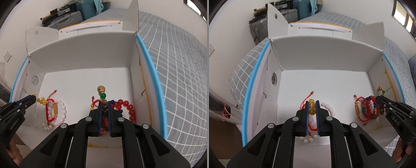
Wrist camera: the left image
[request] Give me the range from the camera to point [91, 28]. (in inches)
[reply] 12.6in
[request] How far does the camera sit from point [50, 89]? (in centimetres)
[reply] 22.6cm
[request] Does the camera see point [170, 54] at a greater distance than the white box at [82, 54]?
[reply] yep
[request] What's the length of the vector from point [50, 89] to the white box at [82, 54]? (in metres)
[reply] 0.165m
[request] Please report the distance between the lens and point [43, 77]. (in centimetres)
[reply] 25.0cm
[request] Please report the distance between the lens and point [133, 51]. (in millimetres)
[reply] 173mm
